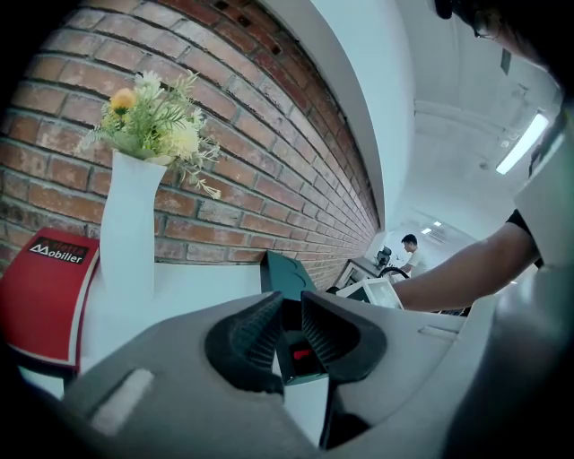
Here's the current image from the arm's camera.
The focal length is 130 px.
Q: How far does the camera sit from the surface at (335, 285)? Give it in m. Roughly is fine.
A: 1.64 meters.
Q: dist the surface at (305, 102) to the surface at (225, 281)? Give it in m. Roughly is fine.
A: 0.59 meters.
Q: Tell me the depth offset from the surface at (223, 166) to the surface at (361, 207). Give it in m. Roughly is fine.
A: 0.82 meters.
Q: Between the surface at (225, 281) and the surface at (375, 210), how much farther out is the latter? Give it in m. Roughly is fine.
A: 1.20 meters.
